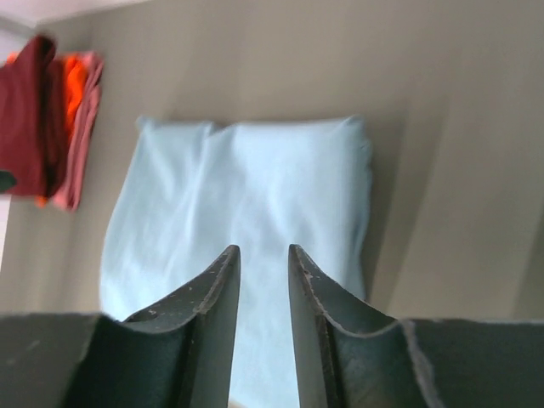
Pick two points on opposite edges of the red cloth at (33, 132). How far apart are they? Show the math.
Real span ≈ 20.8 cm
Opposite edges: (33, 195), (34, 37)
Span in the image = √((34 - 33)² + (195 - 37)²) = 158 px
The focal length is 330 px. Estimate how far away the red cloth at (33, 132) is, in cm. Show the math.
Depth = focal length × real span / span in the image = 330 × 20.8 / 158 = 43.4 cm
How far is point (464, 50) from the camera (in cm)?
20.1
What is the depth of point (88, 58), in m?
0.446
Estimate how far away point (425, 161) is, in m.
0.212
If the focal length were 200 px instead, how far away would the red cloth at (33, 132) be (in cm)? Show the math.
Depth = focal length × real span / span in the image = 200 × 20.8 / 158 = 26.3 cm
